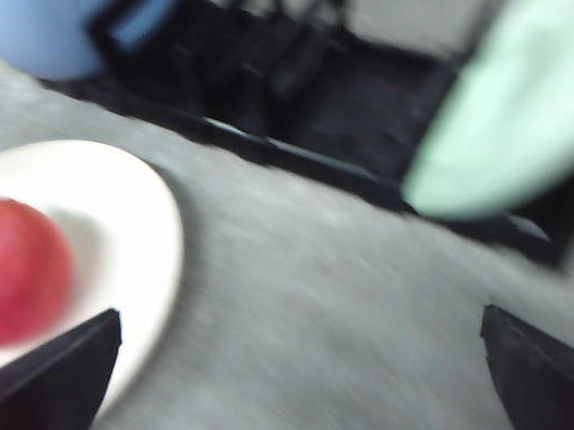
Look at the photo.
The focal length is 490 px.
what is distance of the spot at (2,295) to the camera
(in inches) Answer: 9.4 inches.
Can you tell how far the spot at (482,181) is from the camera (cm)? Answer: 16.4 centimeters.
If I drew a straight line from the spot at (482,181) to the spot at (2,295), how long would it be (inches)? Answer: 8.6 inches.
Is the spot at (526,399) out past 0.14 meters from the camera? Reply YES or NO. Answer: NO.
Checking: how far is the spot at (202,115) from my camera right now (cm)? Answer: 31.8 centimeters.
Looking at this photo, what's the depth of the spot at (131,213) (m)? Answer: 0.313 meters.
